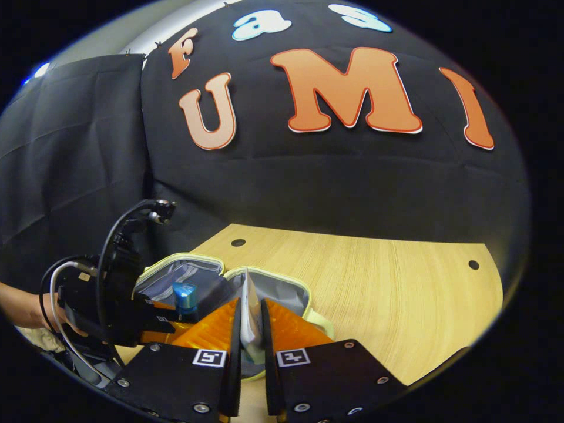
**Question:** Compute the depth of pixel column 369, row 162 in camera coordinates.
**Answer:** 43.6 centimeters

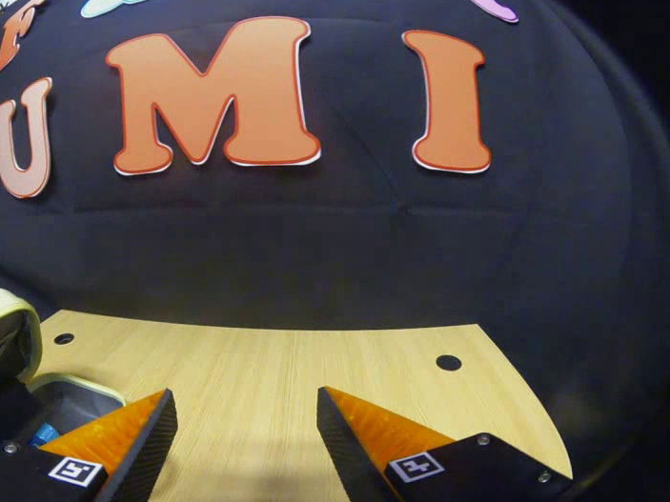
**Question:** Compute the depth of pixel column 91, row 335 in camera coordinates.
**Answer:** 48.1 centimeters

